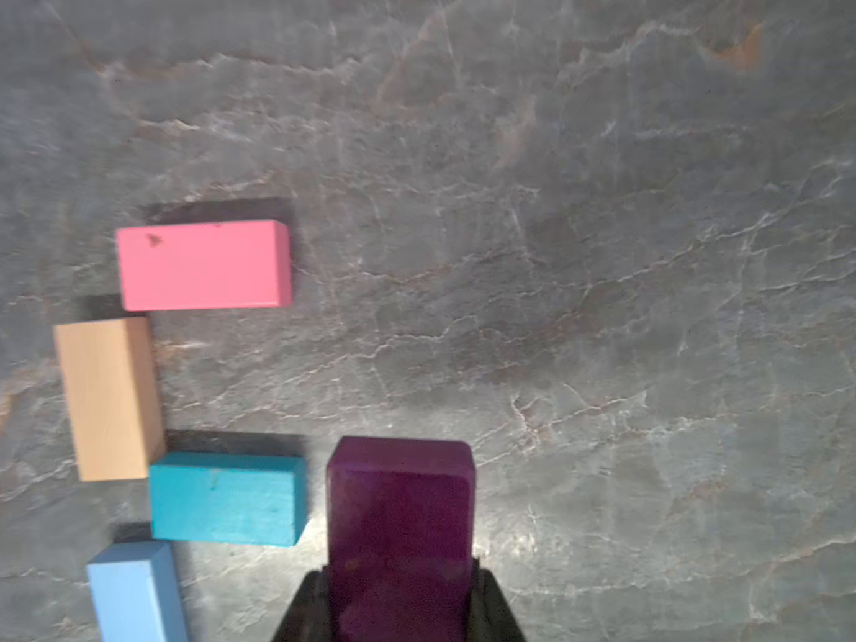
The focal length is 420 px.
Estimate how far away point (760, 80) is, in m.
0.15
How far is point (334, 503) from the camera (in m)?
0.08
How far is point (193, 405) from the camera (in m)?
0.18
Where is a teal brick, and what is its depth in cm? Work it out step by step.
Location: (228, 497)
Edges: (149, 496), (305, 502)
Size in pixels = √((305 − 149)² + (502 − 496)²) = 156 px
True size ≈ 6.3 cm
Depth = focal length × true size / size in pixels = 420 × 6.3 / 156 = 17.0 cm
